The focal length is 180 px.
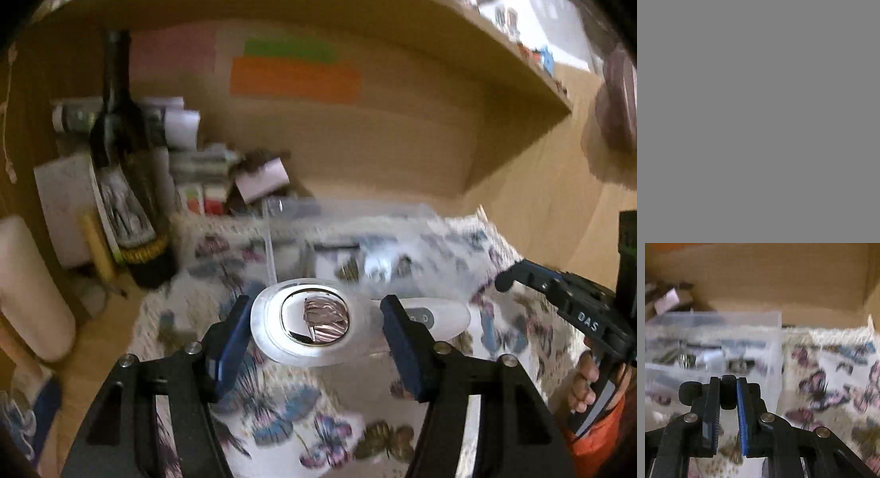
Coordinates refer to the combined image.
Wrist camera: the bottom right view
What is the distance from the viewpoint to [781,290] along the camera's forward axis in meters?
0.39

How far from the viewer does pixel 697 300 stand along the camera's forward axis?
1.382ft

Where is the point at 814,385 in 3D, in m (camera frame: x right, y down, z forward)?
(0.083, 0.040, 0.275)

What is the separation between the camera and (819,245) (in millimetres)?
315

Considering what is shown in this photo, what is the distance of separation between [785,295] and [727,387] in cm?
33.9

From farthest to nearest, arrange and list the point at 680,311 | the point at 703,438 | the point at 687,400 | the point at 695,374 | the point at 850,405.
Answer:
the point at 680,311, the point at 850,405, the point at 695,374, the point at 687,400, the point at 703,438

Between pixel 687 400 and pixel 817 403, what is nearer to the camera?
pixel 687 400

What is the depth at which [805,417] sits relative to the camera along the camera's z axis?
0.759 feet

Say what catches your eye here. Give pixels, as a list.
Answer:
- clear plastic box [701,347]

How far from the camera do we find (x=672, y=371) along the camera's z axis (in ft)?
0.65

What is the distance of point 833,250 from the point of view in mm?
316

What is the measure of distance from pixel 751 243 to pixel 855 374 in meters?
0.33

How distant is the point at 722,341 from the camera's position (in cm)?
36.8

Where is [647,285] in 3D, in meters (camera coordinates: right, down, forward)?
(-0.278, -0.183, 0.346)

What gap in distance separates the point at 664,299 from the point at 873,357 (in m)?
0.46

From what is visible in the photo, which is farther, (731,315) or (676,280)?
(676,280)

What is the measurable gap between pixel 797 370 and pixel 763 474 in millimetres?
175

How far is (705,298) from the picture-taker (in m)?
0.41
